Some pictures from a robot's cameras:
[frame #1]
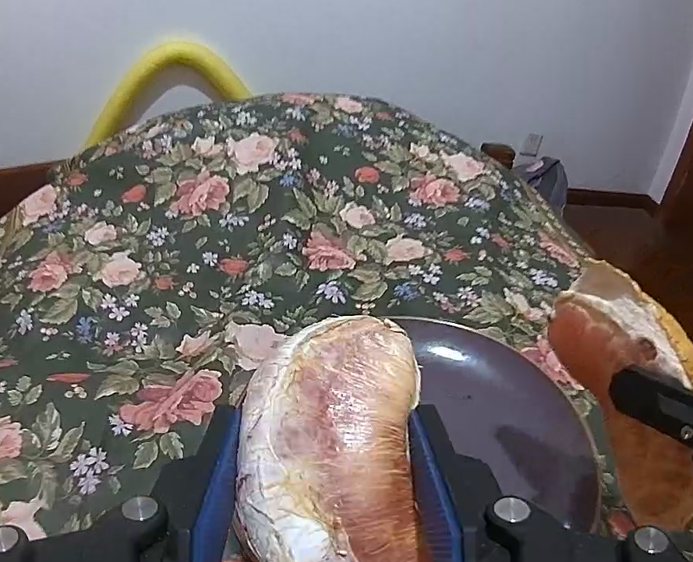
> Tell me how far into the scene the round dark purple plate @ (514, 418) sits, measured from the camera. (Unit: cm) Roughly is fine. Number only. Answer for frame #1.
26
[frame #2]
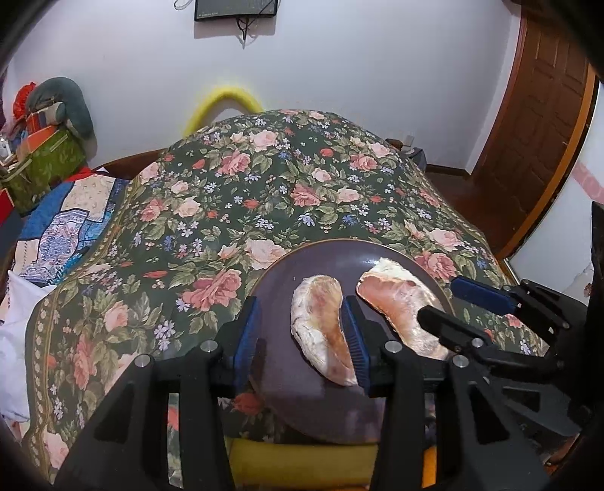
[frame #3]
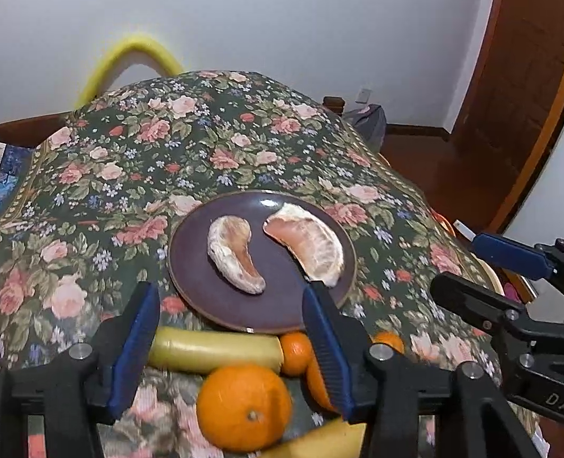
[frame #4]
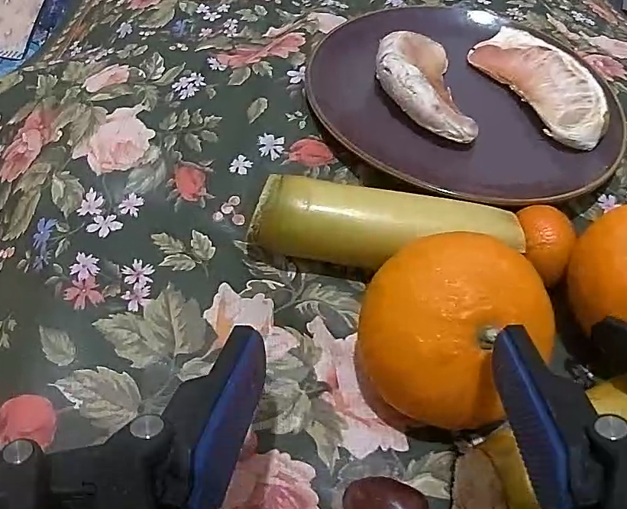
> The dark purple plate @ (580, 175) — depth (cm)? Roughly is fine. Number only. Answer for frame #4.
21
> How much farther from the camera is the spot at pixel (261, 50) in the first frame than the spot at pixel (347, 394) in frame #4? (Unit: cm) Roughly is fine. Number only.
108
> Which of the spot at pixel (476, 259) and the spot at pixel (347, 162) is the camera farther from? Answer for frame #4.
spot at pixel (347, 162)
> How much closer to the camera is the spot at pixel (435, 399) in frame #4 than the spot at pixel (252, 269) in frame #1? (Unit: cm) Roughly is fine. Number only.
27
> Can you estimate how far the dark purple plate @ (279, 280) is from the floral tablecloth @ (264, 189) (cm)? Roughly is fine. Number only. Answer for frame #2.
20
